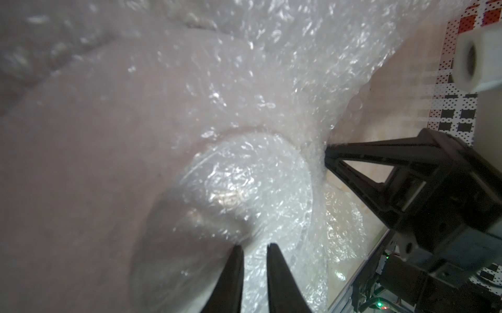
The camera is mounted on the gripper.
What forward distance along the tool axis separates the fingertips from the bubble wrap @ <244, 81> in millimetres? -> 28
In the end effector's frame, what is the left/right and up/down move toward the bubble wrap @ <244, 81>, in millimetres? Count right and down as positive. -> [-4, -79]
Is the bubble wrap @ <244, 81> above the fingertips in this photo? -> yes
